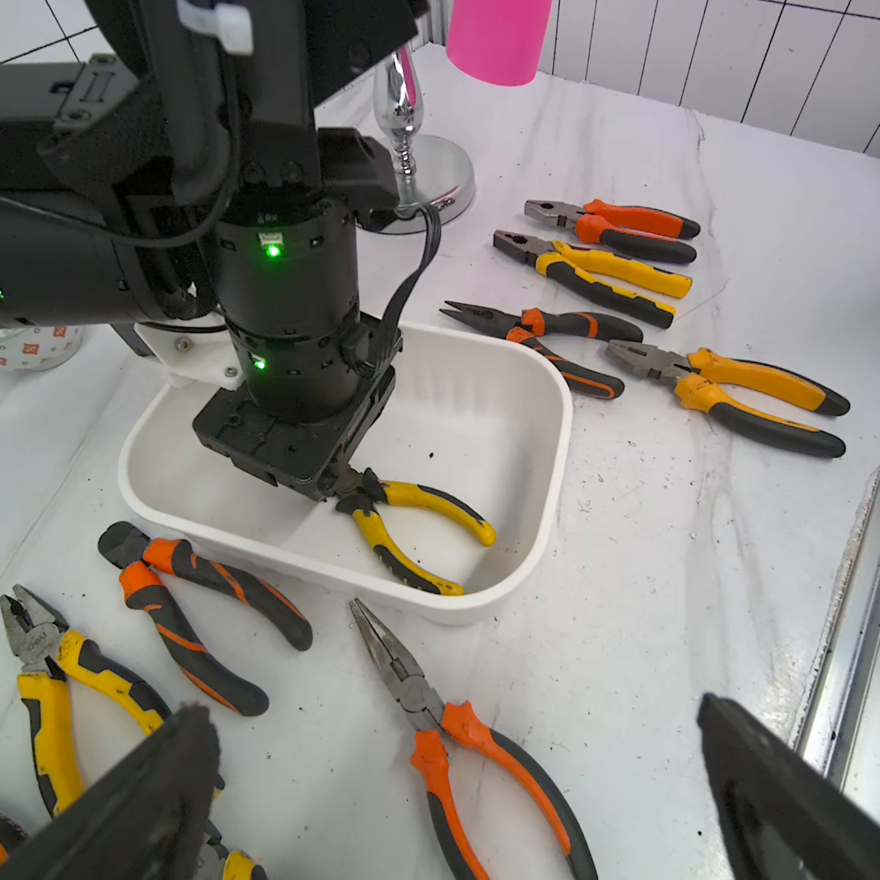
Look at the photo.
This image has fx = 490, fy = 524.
* **the storage box located at (477, 402) offset from the jaw tips along pointing direction:** 26cm
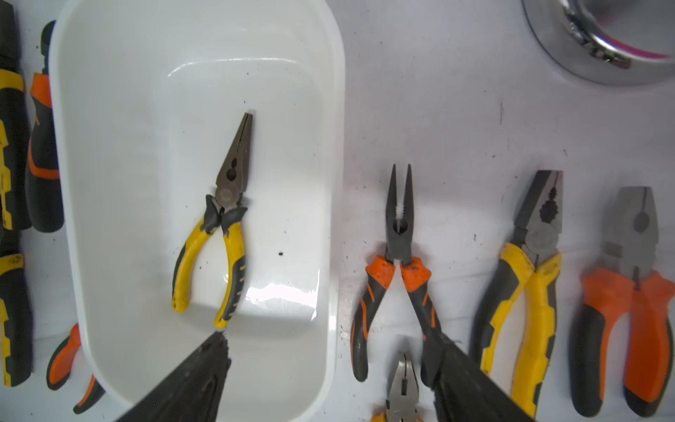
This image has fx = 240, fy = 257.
* **the orange-handled pliers located at (400, 234) offset from the jaw tips along pointing direction:** 9cm
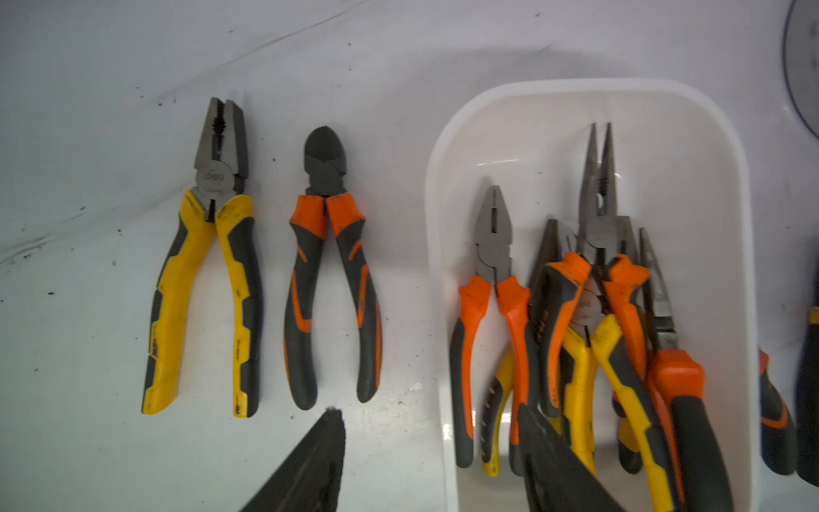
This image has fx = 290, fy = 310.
* **the orange-handled cutter located at (306, 266) offset from the jaw tips along pointing direction:** 8cm
